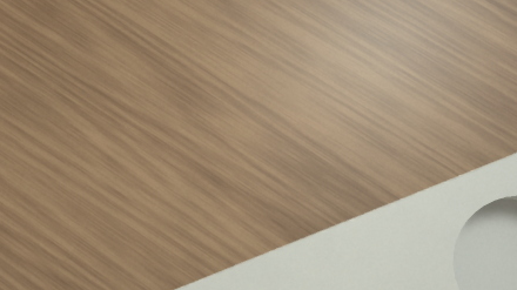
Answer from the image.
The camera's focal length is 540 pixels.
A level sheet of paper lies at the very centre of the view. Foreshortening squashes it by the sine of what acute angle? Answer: about 79 degrees
